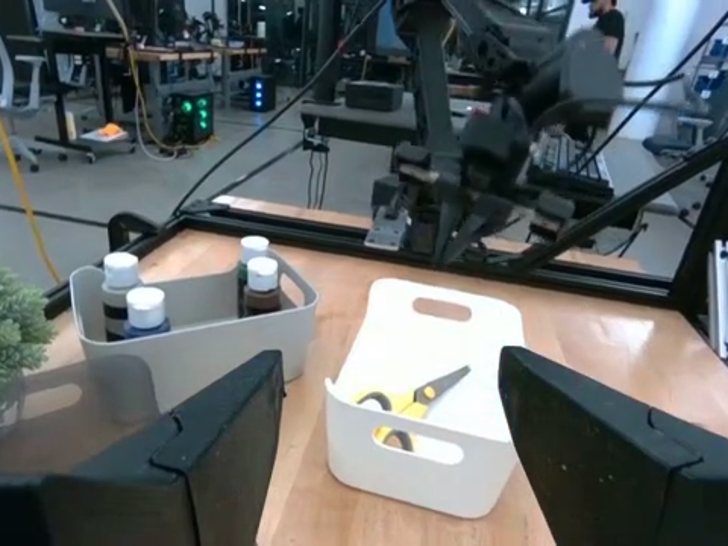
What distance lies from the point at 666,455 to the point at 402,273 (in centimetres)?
62.6

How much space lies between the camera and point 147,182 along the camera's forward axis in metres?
3.539

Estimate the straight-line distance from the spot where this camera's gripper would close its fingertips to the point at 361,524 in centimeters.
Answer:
26.1

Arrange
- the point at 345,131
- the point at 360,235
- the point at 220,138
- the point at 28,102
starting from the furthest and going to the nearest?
1. the point at 220,138
2. the point at 28,102
3. the point at 345,131
4. the point at 360,235

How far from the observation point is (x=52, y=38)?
344.1 centimetres

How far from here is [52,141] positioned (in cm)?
378.5

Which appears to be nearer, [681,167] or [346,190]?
[681,167]

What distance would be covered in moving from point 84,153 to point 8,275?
419.3 cm

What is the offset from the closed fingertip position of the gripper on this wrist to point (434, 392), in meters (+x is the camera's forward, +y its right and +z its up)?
(0.319, 0.055, -0.083)

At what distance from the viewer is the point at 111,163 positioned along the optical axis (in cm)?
385.6

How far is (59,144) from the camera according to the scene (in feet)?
12.399

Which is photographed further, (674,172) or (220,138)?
(220,138)

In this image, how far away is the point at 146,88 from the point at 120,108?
11.70 inches

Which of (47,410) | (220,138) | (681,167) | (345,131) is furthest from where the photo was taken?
(220,138)

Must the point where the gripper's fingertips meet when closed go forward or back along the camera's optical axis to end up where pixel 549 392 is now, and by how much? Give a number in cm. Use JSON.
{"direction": "back", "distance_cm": 2.4}

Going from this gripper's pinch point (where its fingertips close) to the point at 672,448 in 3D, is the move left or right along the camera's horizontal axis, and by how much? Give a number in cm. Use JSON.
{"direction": "right", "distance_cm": 3.4}

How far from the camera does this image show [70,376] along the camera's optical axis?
0.312 meters

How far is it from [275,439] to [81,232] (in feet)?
9.879

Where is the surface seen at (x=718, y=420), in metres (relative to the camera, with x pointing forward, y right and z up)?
(0.472, 0.333, -0.139)

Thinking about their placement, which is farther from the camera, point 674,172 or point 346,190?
point 346,190

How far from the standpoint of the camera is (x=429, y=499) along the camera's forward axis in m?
0.327

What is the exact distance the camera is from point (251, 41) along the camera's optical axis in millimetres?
5593

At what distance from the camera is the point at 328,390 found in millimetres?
317

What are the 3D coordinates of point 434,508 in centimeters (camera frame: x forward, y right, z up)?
(33.2, 4.7, -15.9)

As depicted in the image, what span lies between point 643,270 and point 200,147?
4414mm

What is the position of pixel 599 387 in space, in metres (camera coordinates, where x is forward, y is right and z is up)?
(0.085, 0.040, -0.019)

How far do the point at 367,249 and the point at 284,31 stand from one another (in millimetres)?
5723
